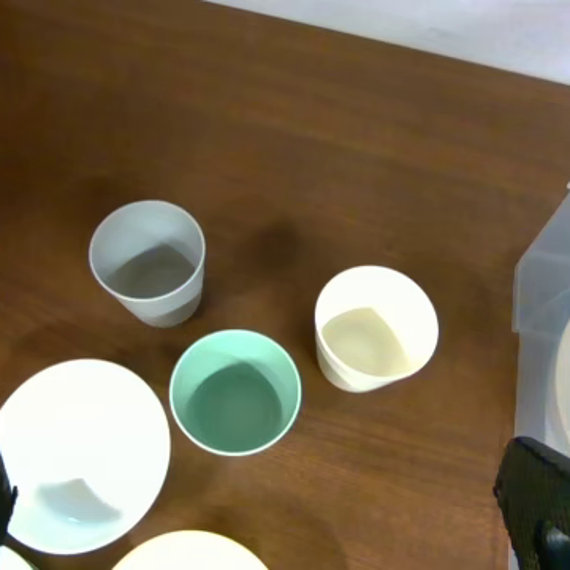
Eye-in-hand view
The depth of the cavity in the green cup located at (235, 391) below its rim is 7.6 cm.
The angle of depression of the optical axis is 65 degrees.
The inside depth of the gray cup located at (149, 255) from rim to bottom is 8.5 cm.
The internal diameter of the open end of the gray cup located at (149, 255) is 7.1 cm.
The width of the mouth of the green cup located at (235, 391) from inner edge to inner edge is 7.1 cm.
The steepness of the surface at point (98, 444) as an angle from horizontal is 9 degrees.
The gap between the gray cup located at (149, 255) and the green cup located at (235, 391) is 3.5 cm.
